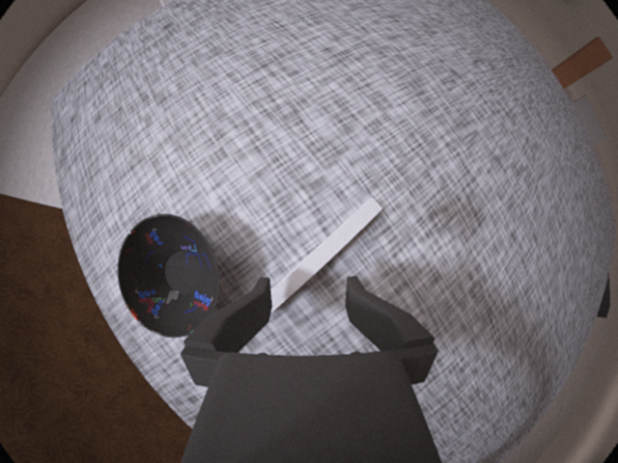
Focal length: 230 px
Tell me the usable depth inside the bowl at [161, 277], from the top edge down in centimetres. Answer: 3.8
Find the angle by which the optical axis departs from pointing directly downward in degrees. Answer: 7
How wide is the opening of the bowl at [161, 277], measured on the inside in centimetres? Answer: 9.1
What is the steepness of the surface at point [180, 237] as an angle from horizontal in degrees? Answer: 50
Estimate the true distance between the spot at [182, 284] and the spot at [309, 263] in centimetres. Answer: 11.6
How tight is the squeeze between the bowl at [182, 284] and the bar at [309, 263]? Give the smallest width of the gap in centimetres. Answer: 2.9
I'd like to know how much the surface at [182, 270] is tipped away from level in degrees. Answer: 0
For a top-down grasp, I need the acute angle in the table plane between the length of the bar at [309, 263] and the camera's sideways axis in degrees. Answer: 43
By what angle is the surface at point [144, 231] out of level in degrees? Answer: 63
